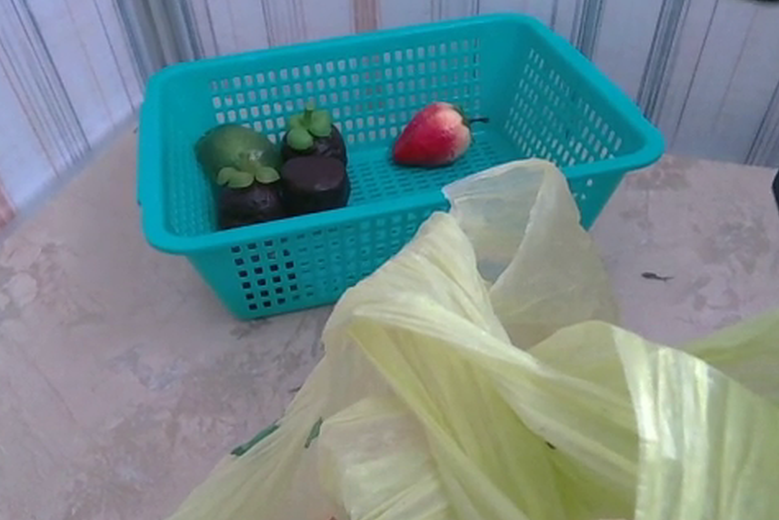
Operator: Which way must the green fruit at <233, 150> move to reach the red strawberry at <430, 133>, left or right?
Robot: Right
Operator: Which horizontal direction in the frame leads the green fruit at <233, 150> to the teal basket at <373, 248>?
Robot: Right
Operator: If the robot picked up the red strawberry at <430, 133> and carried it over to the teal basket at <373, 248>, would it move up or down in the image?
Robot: Down
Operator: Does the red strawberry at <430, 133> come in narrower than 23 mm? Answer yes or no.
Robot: No
